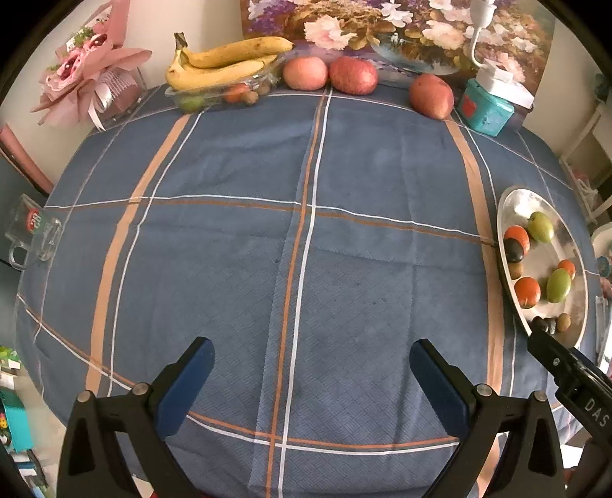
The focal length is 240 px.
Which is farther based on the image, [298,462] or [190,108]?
[190,108]

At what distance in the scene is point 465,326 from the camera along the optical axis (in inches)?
7.30

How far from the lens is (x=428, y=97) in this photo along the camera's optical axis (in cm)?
25.3

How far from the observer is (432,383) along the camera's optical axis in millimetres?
80

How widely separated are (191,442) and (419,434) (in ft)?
0.67

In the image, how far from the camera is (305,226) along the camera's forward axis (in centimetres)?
22.0

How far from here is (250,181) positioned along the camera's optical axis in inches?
9.42

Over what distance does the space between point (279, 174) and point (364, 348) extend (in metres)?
0.20

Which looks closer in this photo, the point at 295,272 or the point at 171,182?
the point at 295,272

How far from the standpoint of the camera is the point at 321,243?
0.21 m

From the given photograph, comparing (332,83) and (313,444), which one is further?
(332,83)

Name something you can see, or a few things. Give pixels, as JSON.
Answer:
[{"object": "teal box", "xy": [484, 110]}, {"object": "clear tray", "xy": [214, 95]}, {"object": "bananas", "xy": [225, 60]}, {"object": "flower painting", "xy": [383, 35]}]

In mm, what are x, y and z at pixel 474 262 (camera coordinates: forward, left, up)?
(206, -176, 6)

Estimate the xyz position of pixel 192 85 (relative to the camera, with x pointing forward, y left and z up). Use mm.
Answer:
(246, 177, 279)

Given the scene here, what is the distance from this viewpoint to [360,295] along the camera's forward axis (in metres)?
0.20

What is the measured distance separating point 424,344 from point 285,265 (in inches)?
5.50

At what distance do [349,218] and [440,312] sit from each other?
12.4cm

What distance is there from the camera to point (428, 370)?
8.5 cm
